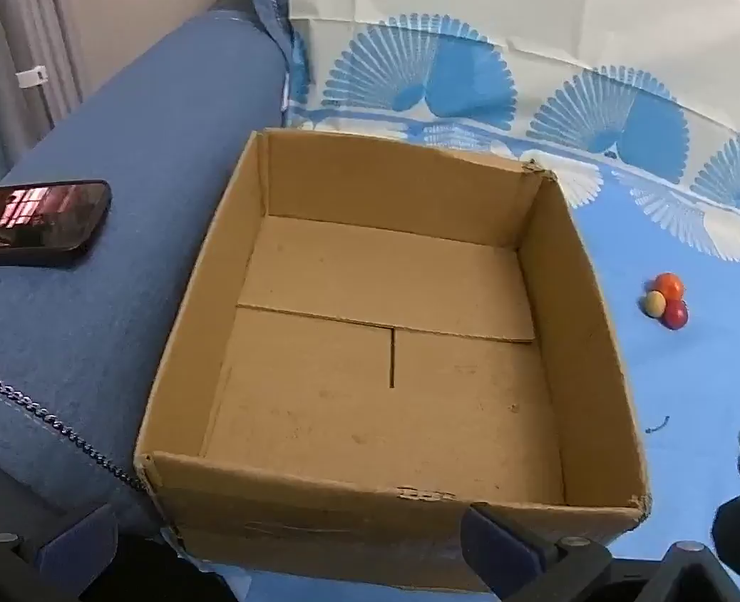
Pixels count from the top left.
**Question:** Give me the range from the camera to the spot at 479,77. In mm, please. Tell me briefly.
**Answer:** The spot at 479,77 sits about 684 mm away.

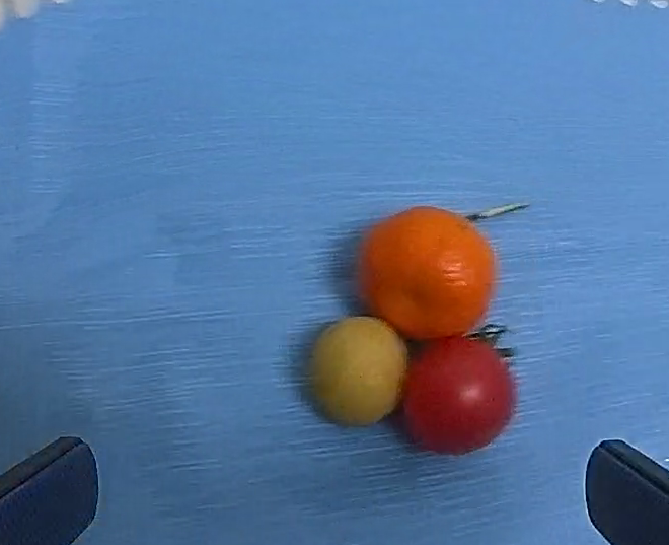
**Question:** Give me the range from the camera to the spot at 384,435. In mm, please. Tell me briefly.
**Answer:** The spot at 384,435 sits about 204 mm away.

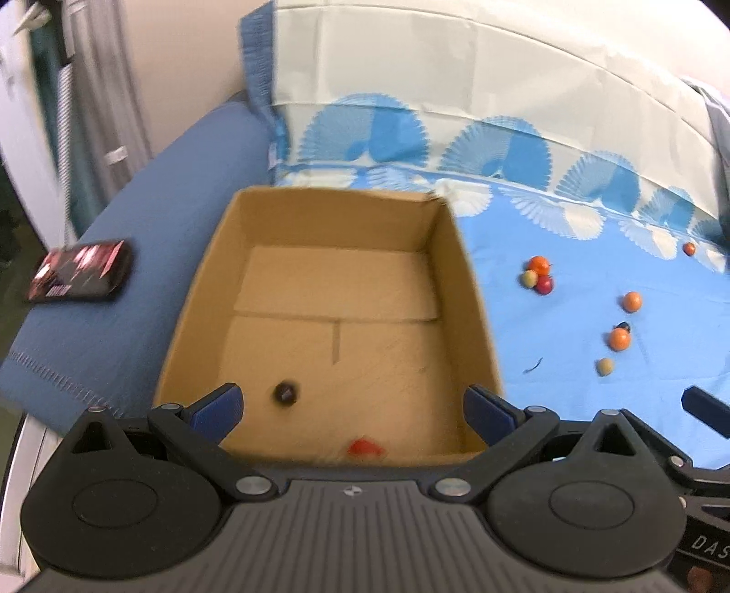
**Question:** Give me the range from the camera to the spot at 265,130. In mm, please. Tell me briefly.
**Answer:** The spot at 265,130 sits about 585 mm away.

